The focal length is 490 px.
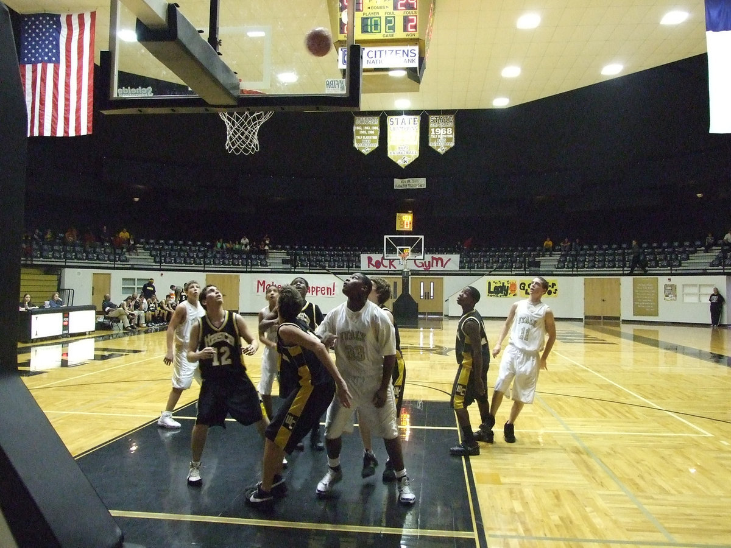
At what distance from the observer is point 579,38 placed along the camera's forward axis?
44.1 ft

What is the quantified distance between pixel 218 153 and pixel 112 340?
41.1 ft

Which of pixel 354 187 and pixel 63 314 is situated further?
pixel 354 187

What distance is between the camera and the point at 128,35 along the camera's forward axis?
3.42 meters

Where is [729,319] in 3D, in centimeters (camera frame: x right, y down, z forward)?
(1501, 190, 2006)

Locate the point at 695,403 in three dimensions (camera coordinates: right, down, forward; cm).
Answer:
(472, 185, 697)

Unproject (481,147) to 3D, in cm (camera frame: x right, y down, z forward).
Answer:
(569, -620, 2388)

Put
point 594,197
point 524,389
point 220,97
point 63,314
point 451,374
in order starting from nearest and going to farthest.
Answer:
point 220,97
point 524,389
point 451,374
point 63,314
point 594,197

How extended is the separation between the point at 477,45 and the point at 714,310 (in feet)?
48.2

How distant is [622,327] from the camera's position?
2047 centimetres

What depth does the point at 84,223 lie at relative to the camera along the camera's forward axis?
77.2 feet

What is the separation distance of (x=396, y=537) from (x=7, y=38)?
11.1 ft

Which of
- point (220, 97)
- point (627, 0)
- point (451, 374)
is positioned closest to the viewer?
point (220, 97)

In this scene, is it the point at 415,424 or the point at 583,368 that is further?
the point at 583,368

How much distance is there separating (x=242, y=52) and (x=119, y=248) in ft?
68.7

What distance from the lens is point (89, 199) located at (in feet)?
74.2

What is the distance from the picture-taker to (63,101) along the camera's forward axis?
10.4 m

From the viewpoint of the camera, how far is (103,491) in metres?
3.75

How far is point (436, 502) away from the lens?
3654 mm

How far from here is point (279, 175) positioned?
25.5m

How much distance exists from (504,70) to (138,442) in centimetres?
1505

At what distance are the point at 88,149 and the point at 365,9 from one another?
18.2 metres

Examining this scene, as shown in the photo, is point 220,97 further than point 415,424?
No
